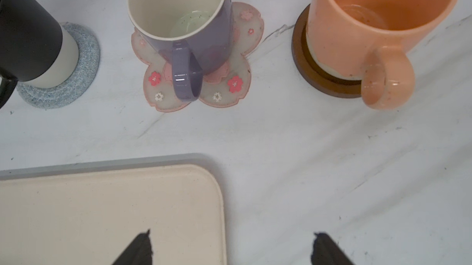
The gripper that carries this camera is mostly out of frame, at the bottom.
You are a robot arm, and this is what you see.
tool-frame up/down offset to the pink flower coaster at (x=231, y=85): 0.022 m down.
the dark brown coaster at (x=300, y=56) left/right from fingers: 0.075 m right.
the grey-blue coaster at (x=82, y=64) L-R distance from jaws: 0.169 m left.
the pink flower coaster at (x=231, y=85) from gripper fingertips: 0.195 m.
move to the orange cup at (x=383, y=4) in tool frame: 0.148 m right, then 0.055 m up, then 0.194 m forward.
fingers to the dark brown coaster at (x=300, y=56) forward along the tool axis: 0.197 m.
